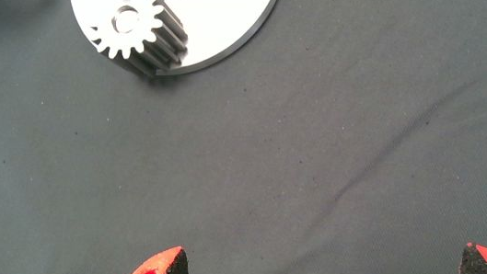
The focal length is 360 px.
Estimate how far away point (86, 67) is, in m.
0.21
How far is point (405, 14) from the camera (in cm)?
19.3
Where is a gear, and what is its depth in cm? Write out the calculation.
Location: (140, 27)
Edge pixels: (125, 63), (163, 0)
Apparent size = sqrt((163 - 125)**2 + (63 - 0)**2) = 74 px
Real size ~ 3.8 cm
Depth = focal length * real size / apparent size = 360 * 3.8 / 74 = 18.5 cm
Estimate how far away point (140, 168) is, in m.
0.20
